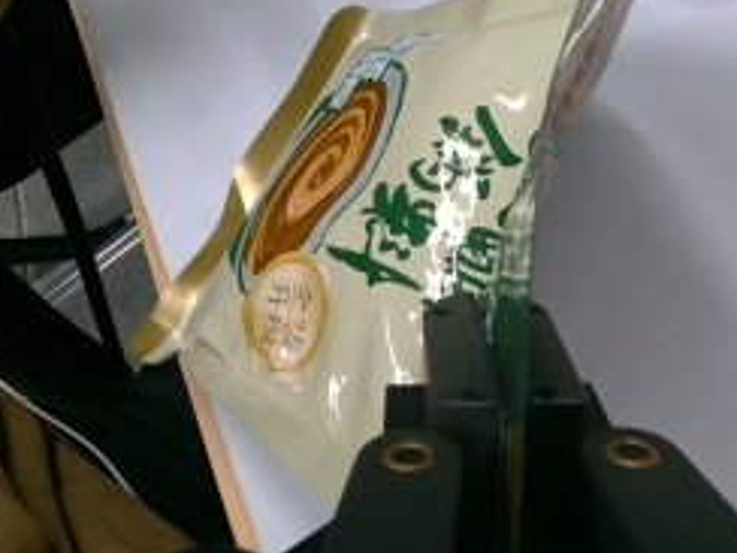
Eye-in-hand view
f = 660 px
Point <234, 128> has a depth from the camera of 22 cm.
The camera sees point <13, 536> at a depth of 19 cm.
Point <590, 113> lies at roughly 16 cm from the camera.
